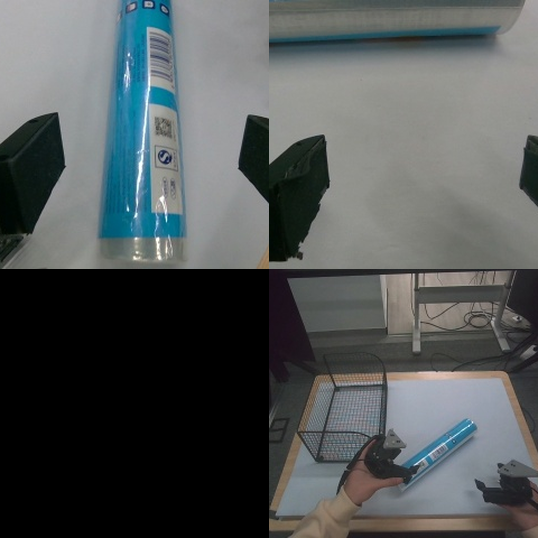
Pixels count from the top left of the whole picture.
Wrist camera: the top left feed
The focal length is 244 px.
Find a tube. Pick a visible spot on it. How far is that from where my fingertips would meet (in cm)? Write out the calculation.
Where the fingertips would meet: at (157, 139), depth ≈ 11.2 cm
Tube: at (145, 139), depth ≈ 16.6 cm
Forward = object depth - fingertip depth = 16.6 - 11.2 = 5.4 cm
Right of the fingertips ≈ -0.3 cm
Down from the fingertips ≈ 0.1 cm
Straight-line distance = √(forward² + right² + down²) = √(5.4² + (-0.3)² + 0.1²) = 5.4 cm
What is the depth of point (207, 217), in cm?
20.0
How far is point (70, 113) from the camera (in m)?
0.23
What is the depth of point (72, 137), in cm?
22.5
